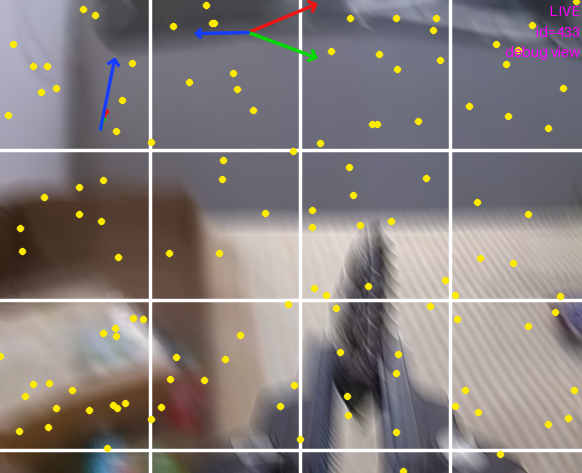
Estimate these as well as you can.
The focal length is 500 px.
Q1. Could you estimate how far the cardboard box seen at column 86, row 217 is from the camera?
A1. Approximately 365 mm

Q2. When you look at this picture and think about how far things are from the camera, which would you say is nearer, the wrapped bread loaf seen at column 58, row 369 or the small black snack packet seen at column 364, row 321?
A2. The small black snack packet

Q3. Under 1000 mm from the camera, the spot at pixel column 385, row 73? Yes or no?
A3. Yes

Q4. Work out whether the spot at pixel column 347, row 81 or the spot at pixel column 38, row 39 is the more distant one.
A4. The spot at pixel column 347, row 81

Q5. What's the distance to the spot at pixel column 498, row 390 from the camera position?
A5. Approximately 294 mm

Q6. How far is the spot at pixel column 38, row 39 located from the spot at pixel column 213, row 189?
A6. Approximately 423 mm

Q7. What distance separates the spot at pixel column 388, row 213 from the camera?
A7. Approximately 970 mm

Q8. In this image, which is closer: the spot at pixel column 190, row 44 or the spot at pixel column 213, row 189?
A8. The spot at pixel column 190, row 44

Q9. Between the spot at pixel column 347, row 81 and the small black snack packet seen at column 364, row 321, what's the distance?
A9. Approximately 761 mm

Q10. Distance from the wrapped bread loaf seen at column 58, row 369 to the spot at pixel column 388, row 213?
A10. Approximately 830 mm

